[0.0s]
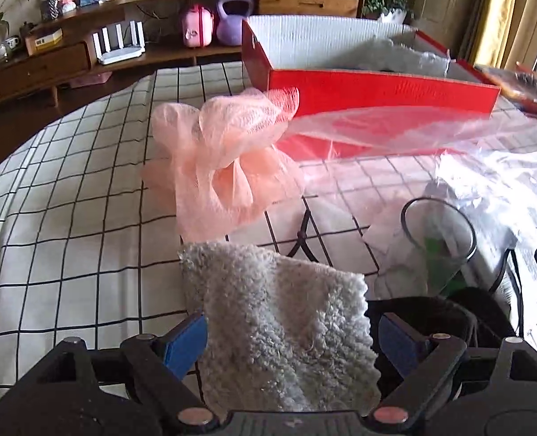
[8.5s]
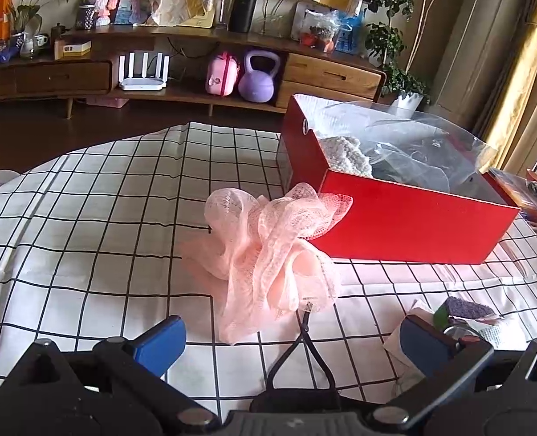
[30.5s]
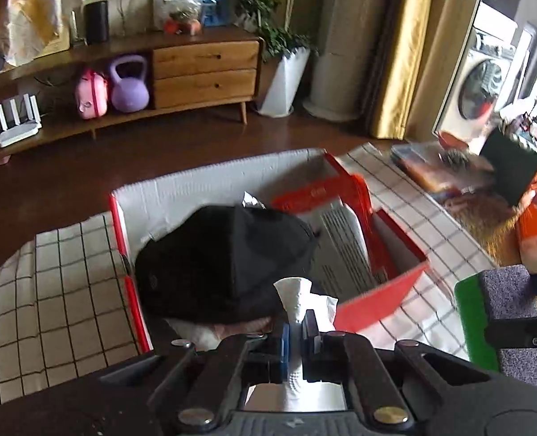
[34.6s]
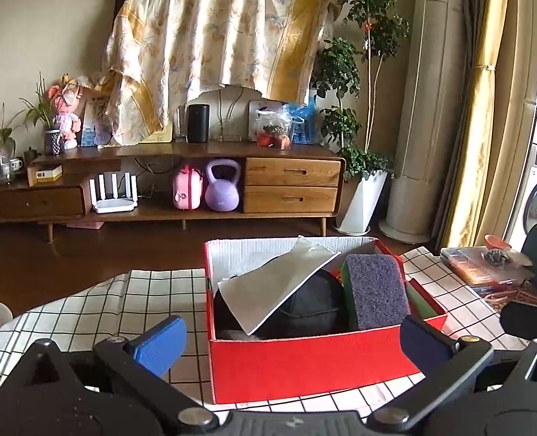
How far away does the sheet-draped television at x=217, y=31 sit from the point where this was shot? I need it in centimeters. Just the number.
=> 153.2
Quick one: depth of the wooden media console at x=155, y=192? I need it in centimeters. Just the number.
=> 188.0
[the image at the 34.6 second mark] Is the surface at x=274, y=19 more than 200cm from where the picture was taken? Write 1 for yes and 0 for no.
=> 0
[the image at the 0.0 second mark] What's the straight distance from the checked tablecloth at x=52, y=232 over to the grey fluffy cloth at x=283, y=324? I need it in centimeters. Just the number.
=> 24.4
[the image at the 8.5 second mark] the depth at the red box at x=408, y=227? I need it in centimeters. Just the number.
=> 32.9
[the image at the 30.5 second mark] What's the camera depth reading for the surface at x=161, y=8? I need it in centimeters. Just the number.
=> 127.2
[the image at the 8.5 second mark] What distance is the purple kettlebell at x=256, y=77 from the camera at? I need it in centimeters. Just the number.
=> 152.2
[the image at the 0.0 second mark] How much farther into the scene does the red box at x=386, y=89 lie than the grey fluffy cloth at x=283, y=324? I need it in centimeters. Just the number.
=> 9.9
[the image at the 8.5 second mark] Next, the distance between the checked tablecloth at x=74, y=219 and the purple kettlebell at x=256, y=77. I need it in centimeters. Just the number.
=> 139.2
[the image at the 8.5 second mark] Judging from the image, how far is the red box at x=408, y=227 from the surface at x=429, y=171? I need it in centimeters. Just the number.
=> 9.3
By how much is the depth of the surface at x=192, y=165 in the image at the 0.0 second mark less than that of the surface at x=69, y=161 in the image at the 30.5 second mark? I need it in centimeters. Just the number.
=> 113.7
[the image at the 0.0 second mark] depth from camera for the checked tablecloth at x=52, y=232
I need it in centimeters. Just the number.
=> 27.7
